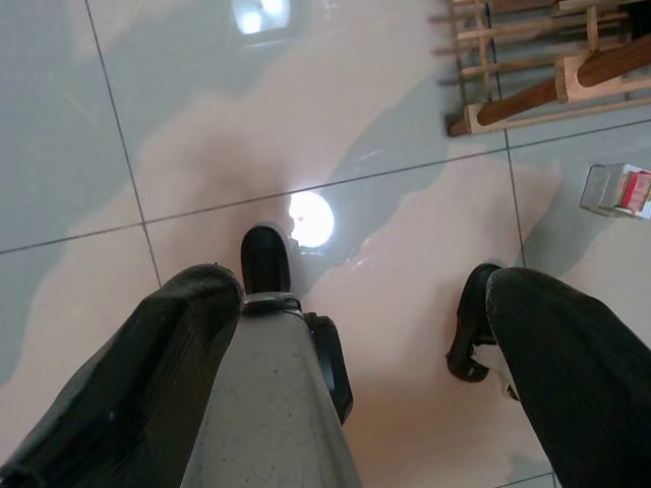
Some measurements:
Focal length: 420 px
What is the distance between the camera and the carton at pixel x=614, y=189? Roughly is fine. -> 64 cm
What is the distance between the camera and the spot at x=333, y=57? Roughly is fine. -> 63 cm
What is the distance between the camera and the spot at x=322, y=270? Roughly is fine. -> 68 cm
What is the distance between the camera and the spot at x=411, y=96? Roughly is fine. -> 65 cm
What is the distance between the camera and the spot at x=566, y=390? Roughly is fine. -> 7 cm
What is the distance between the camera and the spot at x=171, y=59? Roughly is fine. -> 61 cm
